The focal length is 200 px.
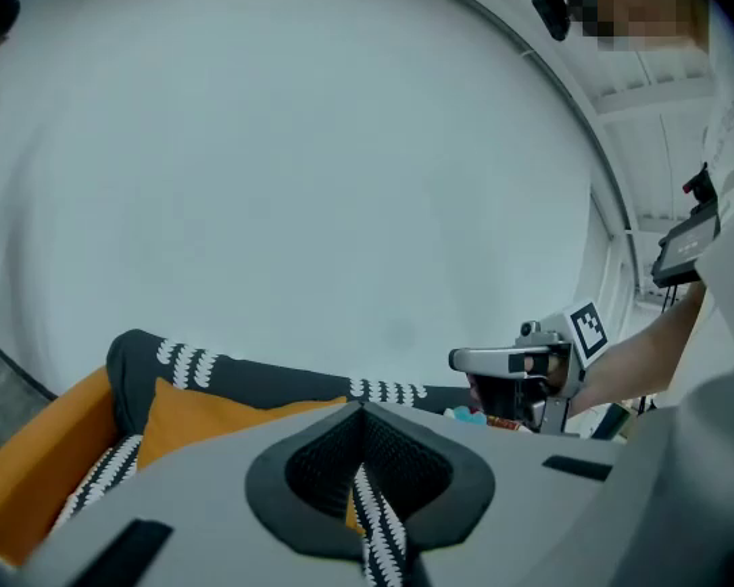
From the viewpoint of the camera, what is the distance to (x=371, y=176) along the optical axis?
1.949 ft

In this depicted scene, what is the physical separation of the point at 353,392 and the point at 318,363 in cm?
14.6

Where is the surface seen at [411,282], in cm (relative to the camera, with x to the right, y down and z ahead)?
(15.2, -4.0, 68.8)

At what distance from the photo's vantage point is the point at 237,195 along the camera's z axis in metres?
0.48

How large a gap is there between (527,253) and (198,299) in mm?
1381

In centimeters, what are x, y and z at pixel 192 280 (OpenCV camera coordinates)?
(-48.9, -4.2, 46.4)

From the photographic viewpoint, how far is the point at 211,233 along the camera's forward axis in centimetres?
46.8

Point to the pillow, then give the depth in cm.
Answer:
[216,414], 35.1 cm

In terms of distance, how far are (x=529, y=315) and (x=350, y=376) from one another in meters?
1.00

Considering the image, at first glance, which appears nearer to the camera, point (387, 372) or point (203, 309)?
point (203, 309)

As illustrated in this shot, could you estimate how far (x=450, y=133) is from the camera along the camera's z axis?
2.171ft

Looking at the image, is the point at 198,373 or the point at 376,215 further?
the point at 376,215

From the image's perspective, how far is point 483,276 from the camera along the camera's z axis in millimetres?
799

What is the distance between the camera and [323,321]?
0.60 meters

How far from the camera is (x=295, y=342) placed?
0.58 m

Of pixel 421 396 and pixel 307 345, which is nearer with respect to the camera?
pixel 307 345

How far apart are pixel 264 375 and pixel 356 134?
78.2 centimetres

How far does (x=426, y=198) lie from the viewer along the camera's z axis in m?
0.67
